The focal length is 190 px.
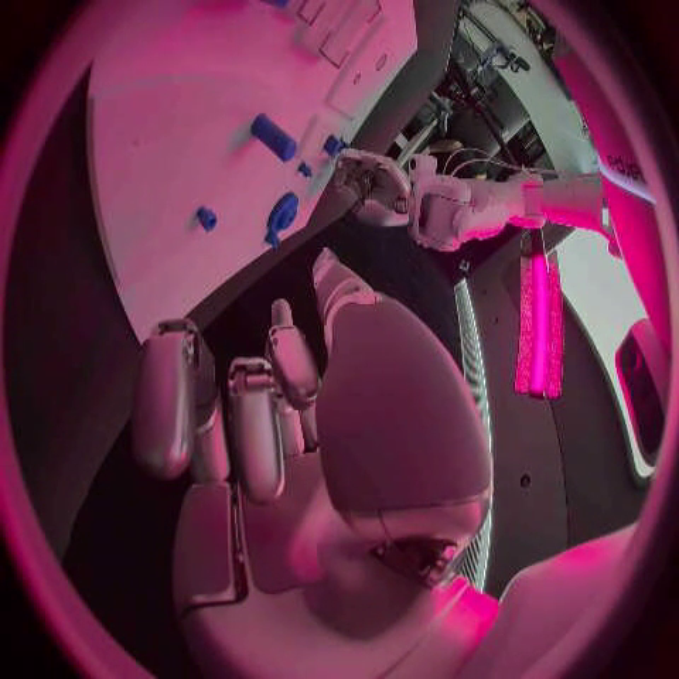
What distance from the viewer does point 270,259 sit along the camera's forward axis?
41.9 centimetres

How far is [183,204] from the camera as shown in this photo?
0.324 feet

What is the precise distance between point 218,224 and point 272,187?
0.08 meters

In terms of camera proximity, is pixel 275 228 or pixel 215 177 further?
pixel 275 228

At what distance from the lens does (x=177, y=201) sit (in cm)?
9.2

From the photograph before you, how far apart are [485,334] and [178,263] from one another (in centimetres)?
231.3

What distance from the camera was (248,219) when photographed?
0.21 metres

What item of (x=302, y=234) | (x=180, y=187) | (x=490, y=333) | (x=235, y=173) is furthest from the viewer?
(x=490, y=333)

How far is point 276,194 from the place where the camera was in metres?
0.23

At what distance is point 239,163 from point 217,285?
0.17 m

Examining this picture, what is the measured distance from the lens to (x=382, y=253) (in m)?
1.57

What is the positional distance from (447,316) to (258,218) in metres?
2.23

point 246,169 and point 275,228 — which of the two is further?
point 275,228

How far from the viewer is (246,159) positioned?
0.13 metres

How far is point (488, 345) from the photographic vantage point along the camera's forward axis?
156.6cm

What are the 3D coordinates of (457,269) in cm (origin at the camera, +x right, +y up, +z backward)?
(175.8, 79.2, -231.7)

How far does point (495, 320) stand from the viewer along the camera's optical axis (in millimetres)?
1597

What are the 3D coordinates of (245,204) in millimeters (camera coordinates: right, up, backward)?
(-98, 120, -181)

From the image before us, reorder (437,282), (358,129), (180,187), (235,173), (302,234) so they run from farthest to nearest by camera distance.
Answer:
(437,282) > (302,234) > (358,129) > (235,173) > (180,187)

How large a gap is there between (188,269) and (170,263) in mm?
37

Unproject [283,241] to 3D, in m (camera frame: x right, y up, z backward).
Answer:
(-0.114, 0.180, -0.409)

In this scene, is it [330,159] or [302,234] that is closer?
[330,159]

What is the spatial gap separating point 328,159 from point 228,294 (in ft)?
0.88
